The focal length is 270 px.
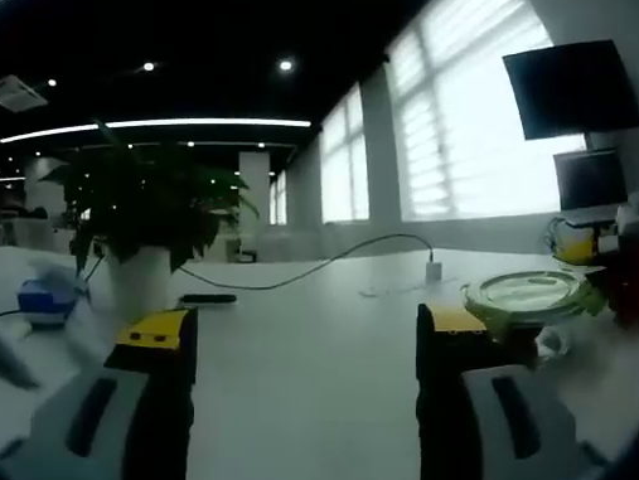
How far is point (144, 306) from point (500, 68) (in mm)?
2008

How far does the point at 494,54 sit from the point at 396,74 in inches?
49.06

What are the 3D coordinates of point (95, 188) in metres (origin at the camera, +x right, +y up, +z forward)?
(-0.321, 0.061, 0.276)

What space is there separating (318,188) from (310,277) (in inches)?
160.99

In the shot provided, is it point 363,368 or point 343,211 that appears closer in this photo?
point 363,368

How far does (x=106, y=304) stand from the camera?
0.384m

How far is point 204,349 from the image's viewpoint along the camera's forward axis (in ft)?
0.992

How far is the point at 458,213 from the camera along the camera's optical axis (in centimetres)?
173.1

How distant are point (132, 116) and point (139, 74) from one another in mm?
1093

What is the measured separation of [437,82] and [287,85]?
228.7 cm

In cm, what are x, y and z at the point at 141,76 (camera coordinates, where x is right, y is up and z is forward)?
(-237.4, 209.7, 245.1)

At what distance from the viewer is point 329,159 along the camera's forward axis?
13.768 ft

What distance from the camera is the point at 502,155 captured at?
129.7cm

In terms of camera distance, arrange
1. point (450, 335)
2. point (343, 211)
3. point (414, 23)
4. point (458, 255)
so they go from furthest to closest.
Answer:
point (343, 211), point (414, 23), point (458, 255), point (450, 335)

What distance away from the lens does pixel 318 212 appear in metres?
4.788

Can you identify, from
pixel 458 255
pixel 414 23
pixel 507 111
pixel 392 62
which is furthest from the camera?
pixel 392 62

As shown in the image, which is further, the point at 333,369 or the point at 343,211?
the point at 343,211

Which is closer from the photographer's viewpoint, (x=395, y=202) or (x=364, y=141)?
(x=395, y=202)

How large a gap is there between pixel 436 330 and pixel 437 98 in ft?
7.256

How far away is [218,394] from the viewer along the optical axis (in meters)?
0.210

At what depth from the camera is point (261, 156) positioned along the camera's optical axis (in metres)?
5.646

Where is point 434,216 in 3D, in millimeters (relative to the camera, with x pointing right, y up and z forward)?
(917, 167, 1986)

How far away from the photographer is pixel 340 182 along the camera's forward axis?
379.6 cm
